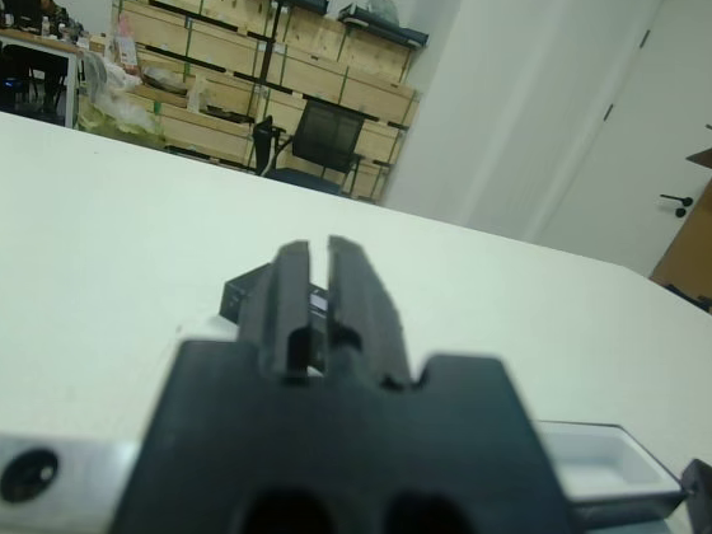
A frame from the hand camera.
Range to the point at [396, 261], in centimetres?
About 45.5 cm
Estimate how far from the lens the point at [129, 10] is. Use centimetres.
About 218.6 cm
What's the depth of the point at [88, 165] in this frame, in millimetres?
About 414 mm
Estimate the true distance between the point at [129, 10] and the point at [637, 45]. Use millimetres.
About 3172 mm
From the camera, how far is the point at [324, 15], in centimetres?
About 246.6 cm
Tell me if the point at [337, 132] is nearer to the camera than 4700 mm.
Yes
